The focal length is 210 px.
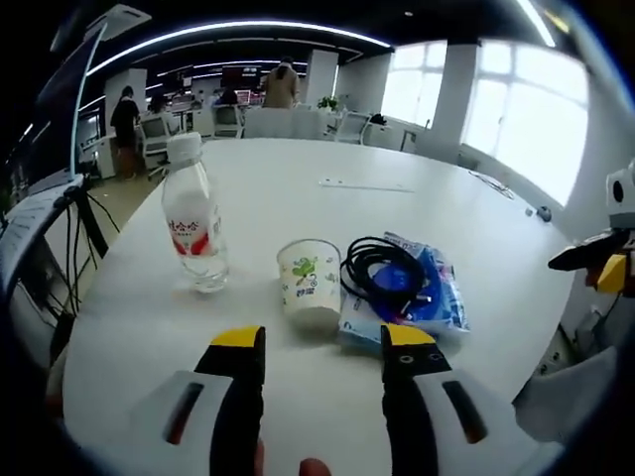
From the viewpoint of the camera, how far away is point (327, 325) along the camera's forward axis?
0.19m

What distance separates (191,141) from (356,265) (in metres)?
0.23

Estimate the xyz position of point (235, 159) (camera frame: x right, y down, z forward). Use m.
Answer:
(-0.298, -0.261, 0.632)

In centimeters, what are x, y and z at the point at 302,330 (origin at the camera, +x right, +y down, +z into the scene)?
(-2.2, 9.8, 20.2)

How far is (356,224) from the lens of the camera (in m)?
0.39

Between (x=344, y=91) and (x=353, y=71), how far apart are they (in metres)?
0.80

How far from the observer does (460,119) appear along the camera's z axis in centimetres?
212.8

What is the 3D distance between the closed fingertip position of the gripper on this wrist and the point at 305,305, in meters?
0.05

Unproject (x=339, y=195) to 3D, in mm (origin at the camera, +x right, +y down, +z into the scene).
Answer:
(37, -93, 477)

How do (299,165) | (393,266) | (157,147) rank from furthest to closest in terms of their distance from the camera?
(157,147) → (299,165) → (393,266)

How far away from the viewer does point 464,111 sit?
201.6 cm

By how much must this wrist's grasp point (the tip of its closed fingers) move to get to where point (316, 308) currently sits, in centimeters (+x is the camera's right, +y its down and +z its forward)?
(-0.4, 1.2, 4.9)

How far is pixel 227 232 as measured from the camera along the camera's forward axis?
0.32 m

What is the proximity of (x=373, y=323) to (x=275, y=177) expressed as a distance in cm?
44.2

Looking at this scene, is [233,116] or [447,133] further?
[447,133]

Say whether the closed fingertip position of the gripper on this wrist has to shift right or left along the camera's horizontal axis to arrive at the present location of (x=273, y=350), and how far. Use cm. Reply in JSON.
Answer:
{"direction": "left", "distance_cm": 4.7}

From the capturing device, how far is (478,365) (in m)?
0.17

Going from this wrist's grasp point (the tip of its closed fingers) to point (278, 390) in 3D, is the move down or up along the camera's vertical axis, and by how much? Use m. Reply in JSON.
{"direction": "down", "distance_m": 0.087}

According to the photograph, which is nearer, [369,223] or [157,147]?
[369,223]

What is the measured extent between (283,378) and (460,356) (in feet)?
0.67

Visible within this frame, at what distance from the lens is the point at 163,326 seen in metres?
0.17

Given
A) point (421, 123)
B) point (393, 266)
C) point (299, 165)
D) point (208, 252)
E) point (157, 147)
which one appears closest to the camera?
point (208, 252)

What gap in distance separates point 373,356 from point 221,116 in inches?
115.59

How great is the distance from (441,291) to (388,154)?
94.9 cm

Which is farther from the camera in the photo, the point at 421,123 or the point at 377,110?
the point at 377,110

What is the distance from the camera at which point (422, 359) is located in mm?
67

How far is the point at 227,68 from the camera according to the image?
2.17 m
